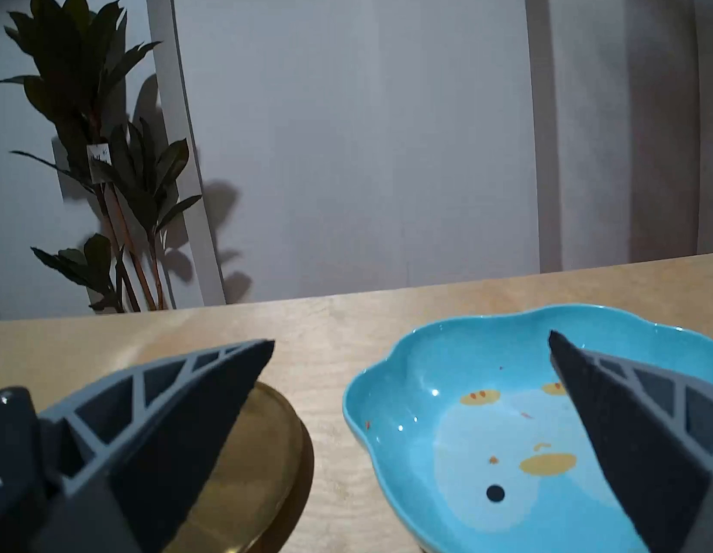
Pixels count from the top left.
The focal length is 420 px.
Looking at the blue dish at (483, 449) and the surface at (566, 217), the one further back is the surface at (566, 217).
Seen from the camera, the surface at (378, 162) lies at a depth of 1.62 meters.
Along the camera's viewing axis, the surface at (289, 85) is 1.55 meters out.
The camera sees the surface at (576, 205) at a depth of 1.60 meters.
Along the camera's viewing axis, the surface at (626, 203) is 1.57 meters out.
The vector from the blue dish at (483, 449) to the surface at (576, 205) has a length of 1.61 meters.
In this image, the surface at (167, 133) is behind the surface at (630, 318) by roughly 1.19 meters.
